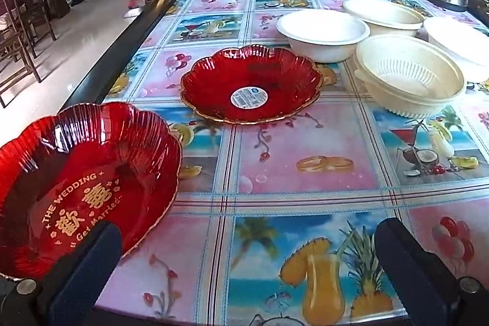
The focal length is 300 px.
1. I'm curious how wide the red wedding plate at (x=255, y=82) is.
16.1 cm
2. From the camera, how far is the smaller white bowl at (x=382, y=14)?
48.3 cm
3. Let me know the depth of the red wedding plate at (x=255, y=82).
37.9 cm
